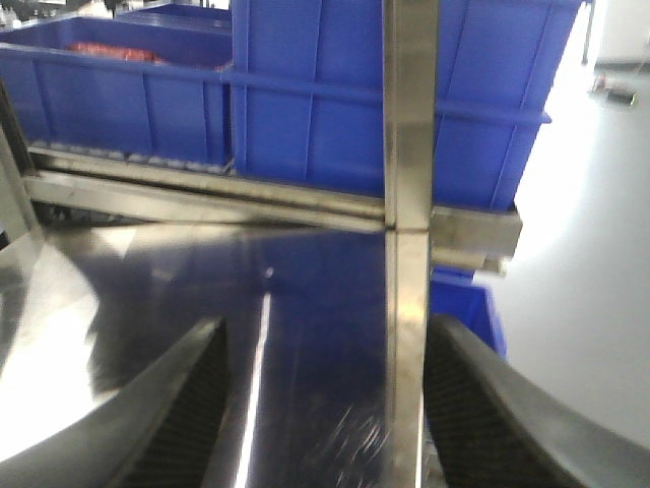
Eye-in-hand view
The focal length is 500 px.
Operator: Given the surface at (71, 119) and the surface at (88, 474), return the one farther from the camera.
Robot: surface at (71, 119)
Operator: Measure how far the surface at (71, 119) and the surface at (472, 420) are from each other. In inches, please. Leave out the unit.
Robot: 37.6
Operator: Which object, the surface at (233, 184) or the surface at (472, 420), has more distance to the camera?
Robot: surface at (233, 184)
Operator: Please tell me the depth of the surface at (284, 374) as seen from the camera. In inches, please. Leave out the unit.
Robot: 18.9
